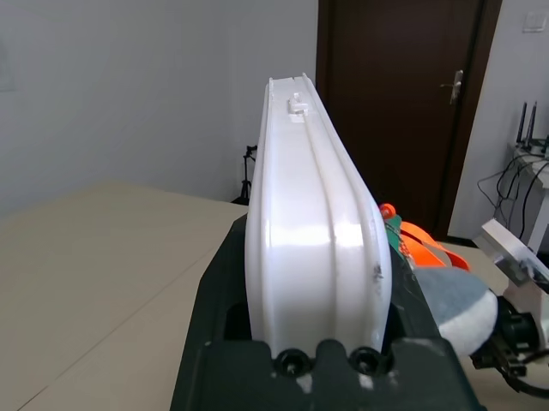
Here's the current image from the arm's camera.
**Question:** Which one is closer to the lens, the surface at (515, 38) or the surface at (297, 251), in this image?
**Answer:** surface at (297, 251)

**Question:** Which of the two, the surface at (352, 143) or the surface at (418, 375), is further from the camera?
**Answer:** surface at (352, 143)

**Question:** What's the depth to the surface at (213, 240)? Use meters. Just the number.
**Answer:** 0.72

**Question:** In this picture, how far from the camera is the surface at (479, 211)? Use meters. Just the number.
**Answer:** 2.08

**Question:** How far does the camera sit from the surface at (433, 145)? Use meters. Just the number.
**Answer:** 2.03

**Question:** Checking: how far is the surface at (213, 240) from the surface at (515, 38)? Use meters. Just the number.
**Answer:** 1.92

